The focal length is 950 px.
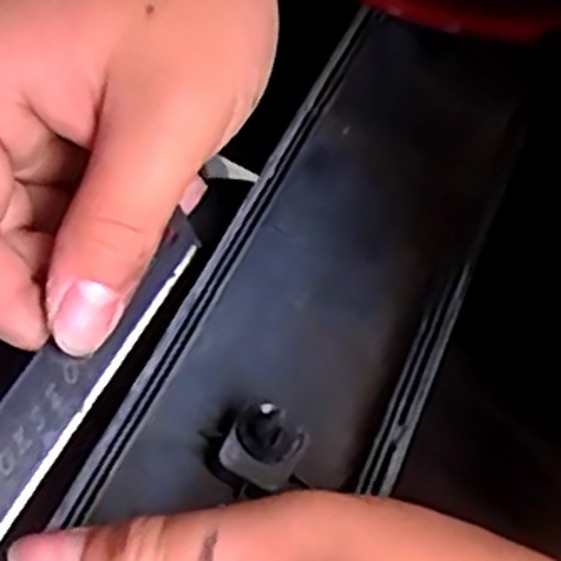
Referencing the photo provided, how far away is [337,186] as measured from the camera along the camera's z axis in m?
0.317

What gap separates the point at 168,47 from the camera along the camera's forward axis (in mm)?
215

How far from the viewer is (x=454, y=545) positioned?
0.640 feet

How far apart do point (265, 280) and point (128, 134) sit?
86mm

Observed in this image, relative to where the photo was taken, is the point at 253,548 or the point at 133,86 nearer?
the point at 253,548

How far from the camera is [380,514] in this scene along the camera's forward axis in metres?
0.199

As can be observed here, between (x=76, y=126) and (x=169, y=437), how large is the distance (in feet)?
0.273

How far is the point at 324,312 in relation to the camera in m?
0.288

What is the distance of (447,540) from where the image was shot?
196 mm

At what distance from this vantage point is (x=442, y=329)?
0.911 ft

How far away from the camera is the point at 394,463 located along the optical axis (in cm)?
24.9

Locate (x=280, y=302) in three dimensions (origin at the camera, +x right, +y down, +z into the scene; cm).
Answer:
(0.0, 0.6, 28.6)

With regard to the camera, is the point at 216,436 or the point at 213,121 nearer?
the point at 213,121

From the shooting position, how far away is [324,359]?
0.904 feet

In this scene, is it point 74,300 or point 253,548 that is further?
point 74,300

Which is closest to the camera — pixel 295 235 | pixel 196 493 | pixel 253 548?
pixel 253 548

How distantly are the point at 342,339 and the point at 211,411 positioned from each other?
4.8cm

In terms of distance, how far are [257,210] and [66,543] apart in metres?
0.122

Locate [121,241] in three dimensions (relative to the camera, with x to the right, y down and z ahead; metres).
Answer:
(-0.037, -0.009, 0.217)

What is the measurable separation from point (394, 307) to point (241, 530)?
0.370 ft

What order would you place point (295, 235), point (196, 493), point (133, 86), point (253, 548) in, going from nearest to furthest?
point (253, 548)
point (133, 86)
point (196, 493)
point (295, 235)

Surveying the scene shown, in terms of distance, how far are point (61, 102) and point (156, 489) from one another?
98mm

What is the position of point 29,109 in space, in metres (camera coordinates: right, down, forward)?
(-0.059, -0.040, 0.215)
